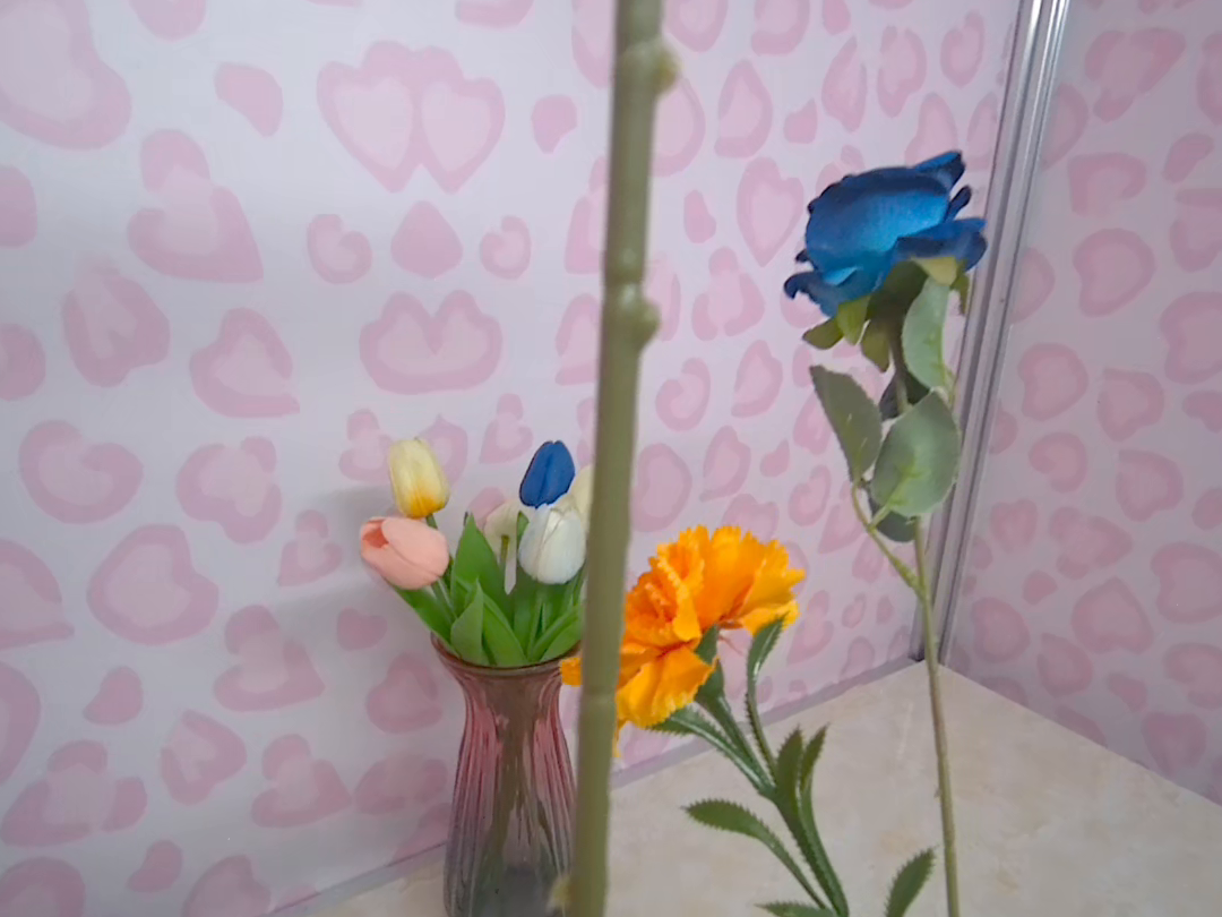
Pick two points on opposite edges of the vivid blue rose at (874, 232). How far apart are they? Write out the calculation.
Physical span ≈ 6.4 cm
Edge pixels: (798, 259), (968, 201)
Span in the image = √((968 − 798)² + (259 − 201)²) = 180 px
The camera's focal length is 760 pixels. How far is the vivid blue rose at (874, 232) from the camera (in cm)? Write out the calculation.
Distance from the camera = focal length × physical span / span in the image = 760 × 6.4 / 180 = 27.0 cm
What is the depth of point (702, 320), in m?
0.63
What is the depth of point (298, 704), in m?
0.54
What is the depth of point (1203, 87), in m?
0.63
